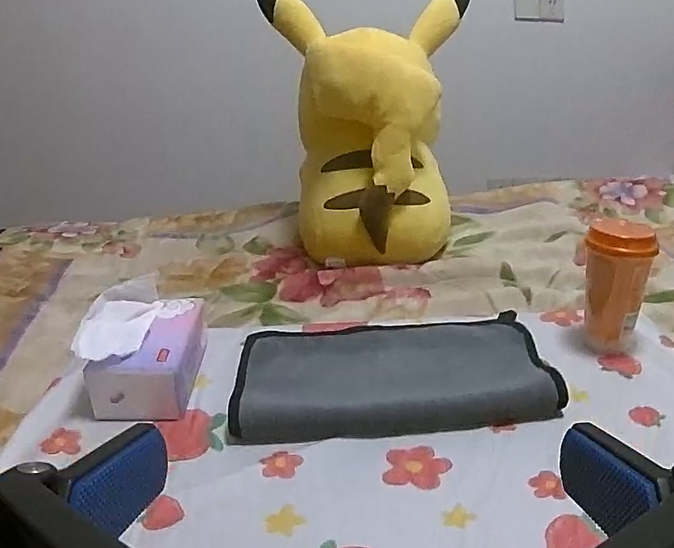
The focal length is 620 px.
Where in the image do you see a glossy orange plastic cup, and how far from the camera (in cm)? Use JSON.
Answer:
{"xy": [615, 295], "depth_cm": 58.2}

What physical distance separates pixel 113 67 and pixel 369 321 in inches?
55.59

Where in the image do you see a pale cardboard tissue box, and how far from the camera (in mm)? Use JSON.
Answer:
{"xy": [148, 376], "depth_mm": 519}

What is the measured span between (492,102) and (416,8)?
1.256 feet

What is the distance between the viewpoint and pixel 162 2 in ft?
5.483

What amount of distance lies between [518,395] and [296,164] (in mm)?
1462

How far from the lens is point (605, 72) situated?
1807 millimetres

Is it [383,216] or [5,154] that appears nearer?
[383,216]

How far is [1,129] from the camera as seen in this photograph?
1.771m

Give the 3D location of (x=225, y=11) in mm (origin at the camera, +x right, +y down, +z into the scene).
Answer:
(-341, -784, 1699)

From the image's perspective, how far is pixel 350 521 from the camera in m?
0.412

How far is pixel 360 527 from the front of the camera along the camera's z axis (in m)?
0.405

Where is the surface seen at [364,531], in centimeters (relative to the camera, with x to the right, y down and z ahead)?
(1.8, 18.0, 40.1)

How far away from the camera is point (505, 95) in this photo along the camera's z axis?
1.836 metres

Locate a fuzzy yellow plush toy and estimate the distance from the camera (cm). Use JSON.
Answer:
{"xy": [373, 137], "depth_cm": 85.6}

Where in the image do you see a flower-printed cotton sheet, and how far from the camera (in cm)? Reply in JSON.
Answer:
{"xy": [362, 508], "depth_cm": 42.5}

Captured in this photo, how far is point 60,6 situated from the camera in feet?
5.391

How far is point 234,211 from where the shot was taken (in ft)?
3.860

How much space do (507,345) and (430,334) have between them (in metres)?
0.085

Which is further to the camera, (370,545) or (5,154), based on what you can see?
(5,154)

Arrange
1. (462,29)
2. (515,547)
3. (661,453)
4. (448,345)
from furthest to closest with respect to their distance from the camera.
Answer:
(462,29) > (448,345) > (661,453) > (515,547)
